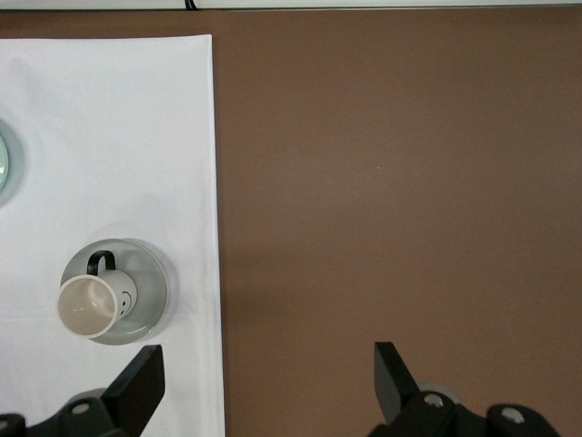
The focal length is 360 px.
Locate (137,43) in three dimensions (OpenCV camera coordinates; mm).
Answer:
(-267, -305, 619)

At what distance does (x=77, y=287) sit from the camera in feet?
1.850

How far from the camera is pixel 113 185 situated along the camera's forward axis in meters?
0.626

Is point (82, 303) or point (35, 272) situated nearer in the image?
point (82, 303)

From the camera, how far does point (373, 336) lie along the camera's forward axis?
0.636m

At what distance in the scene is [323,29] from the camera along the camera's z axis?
621 millimetres

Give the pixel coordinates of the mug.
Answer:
(90, 306)

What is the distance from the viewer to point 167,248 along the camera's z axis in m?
0.629

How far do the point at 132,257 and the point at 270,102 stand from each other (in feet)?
1.187

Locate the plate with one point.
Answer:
(149,280)

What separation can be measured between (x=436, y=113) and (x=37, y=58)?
702 millimetres

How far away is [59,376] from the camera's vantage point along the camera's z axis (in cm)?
63.5

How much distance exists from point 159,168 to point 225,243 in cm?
17.3

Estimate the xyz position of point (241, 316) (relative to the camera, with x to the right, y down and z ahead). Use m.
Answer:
(-0.087, 0.173, 0.634)

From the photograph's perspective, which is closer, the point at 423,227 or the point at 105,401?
the point at 105,401

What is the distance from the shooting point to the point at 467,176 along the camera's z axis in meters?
0.629

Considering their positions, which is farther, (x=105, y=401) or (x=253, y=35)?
(x=253, y=35)

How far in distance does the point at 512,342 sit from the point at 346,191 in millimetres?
406

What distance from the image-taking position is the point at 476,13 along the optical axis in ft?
2.037
